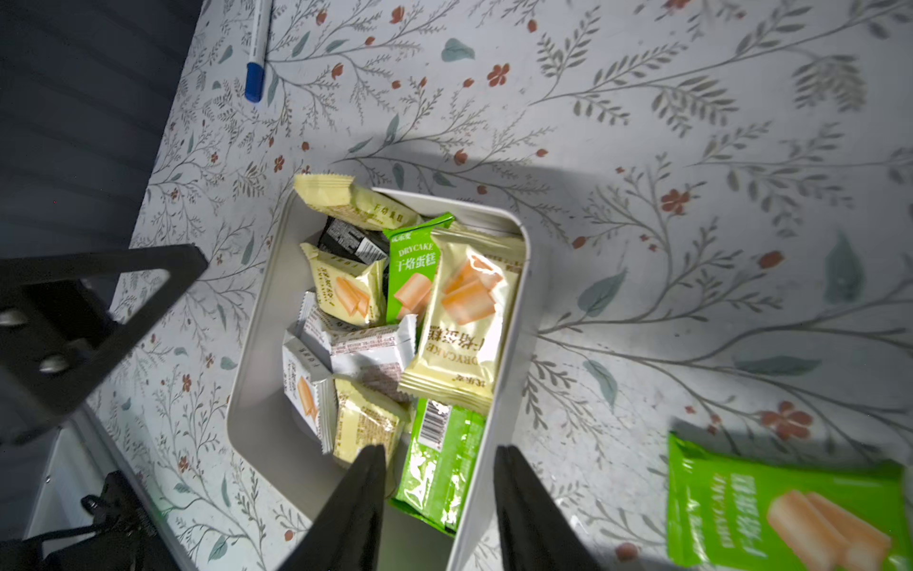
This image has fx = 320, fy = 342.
The pale-yellow packet at x=350, y=282 has a depth from the camera of 8.4 inches.
The Euclidean distance from the gripper fingertips to the green packet at x=448, y=429 is 3.2 inches.
The pale yellow packet at x=451, y=373 sits 6.5 inches from the camera.
With respect to the gripper tips, the lateral displacement of the pale-yellow packet at x=350, y=282 is 2.5 inches to the left.
